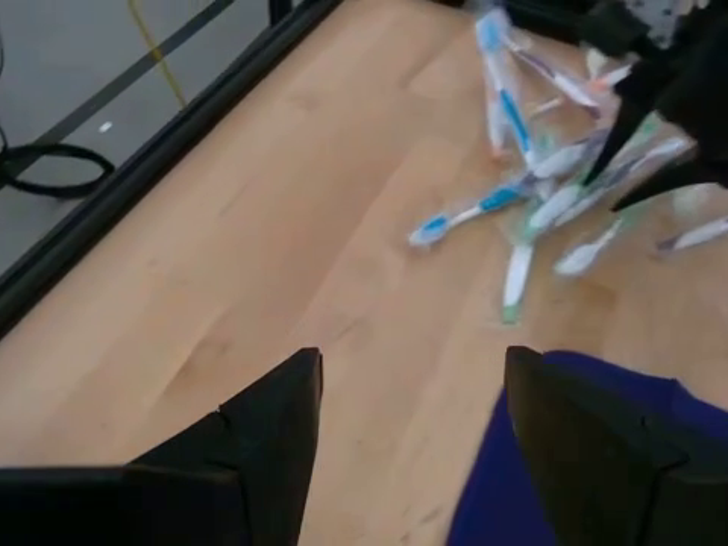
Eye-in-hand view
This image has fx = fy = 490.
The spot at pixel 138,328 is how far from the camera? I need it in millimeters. Estimated at 316 millimeters.
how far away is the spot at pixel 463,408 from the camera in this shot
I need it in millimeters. Somewhere near 295 millimeters.
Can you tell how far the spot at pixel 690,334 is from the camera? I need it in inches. The depth is 12.9 inches.
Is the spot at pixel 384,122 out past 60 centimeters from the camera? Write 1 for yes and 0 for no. 0
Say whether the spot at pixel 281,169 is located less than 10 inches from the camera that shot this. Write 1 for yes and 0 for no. 0
